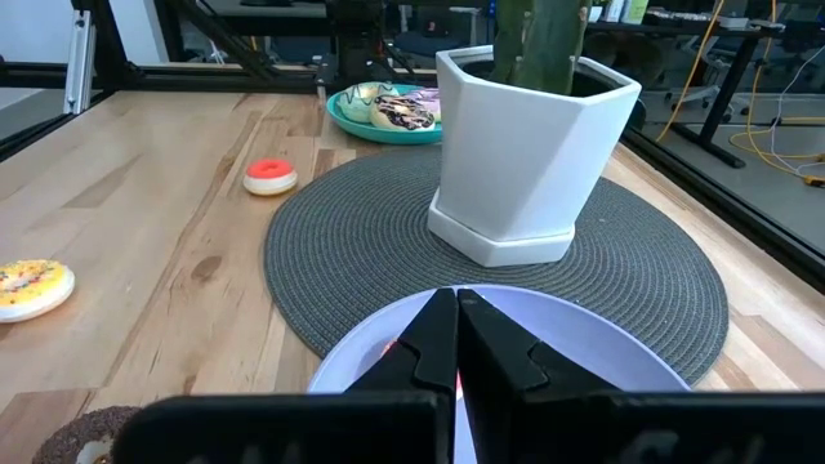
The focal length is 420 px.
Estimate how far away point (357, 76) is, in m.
0.671
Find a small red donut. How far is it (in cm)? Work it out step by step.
Position in the image: (267, 168)
Endpoints: (248, 168), (291, 168)
Size in the image = 291 − 248 = 43 px
True size ≈ 4.3 cm
Depth = focal length × true size ÷ size in the image = 420 × 4.3 ÷ 43 = 42.0 cm
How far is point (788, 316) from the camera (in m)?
0.298
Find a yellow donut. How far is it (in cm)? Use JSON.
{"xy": [35, 281], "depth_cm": 26.4}
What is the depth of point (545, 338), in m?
0.258
